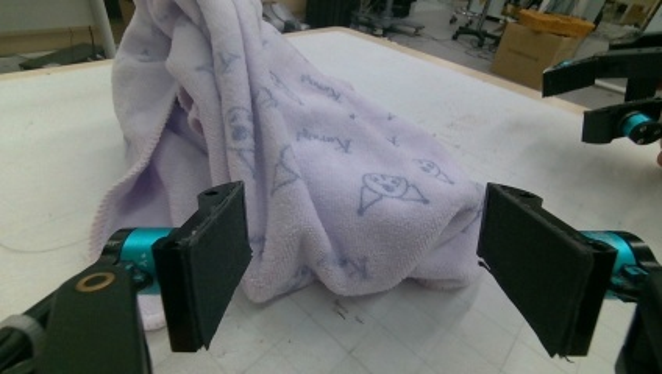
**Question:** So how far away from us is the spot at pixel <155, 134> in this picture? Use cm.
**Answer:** 16.9 cm

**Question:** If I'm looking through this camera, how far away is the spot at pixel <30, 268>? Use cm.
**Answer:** 15.0 cm

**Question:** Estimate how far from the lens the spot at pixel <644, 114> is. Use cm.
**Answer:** 20.9 cm

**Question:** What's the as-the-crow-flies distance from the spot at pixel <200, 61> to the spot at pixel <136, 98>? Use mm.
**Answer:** 55 mm

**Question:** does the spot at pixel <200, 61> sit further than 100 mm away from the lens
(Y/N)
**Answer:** Y

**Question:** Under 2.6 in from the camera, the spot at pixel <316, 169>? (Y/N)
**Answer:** N

